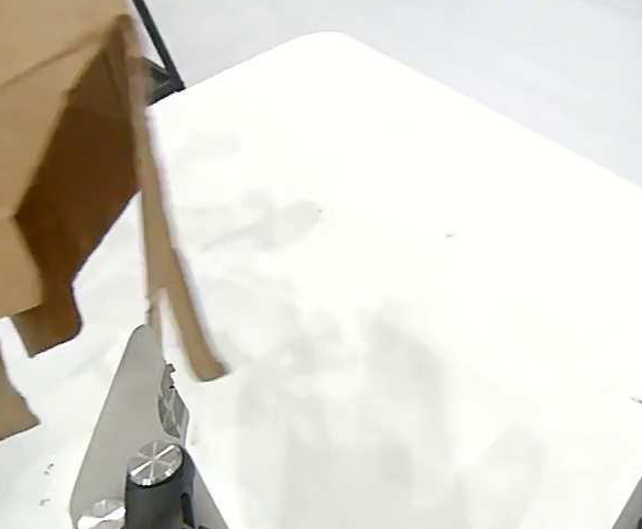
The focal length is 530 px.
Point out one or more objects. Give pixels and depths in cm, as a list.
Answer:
- white table (535, 277): 33.8 cm

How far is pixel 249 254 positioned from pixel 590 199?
26.3 cm

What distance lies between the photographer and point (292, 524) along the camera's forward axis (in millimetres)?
282

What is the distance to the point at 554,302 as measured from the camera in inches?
12.66

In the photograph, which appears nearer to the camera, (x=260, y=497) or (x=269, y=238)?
(x=260, y=497)

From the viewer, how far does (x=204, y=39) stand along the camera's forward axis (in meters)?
2.198

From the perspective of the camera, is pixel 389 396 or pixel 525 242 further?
pixel 525 242

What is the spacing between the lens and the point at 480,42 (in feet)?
5.741

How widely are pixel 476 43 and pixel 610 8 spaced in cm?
51.3

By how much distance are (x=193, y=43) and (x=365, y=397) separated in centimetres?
214.5

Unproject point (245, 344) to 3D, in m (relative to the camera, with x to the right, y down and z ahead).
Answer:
(-0.054, 0.057, 0.373)

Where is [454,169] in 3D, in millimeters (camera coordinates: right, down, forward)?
(101, -75, 430)

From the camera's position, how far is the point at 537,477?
10.07 inches

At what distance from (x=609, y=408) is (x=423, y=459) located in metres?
0.108

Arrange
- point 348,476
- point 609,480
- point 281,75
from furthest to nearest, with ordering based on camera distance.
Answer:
point 281,75, point 348,476, point 609,480

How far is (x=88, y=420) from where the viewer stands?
14.43 inches

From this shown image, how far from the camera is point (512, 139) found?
0.435 metres

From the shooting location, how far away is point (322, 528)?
27.6 cm
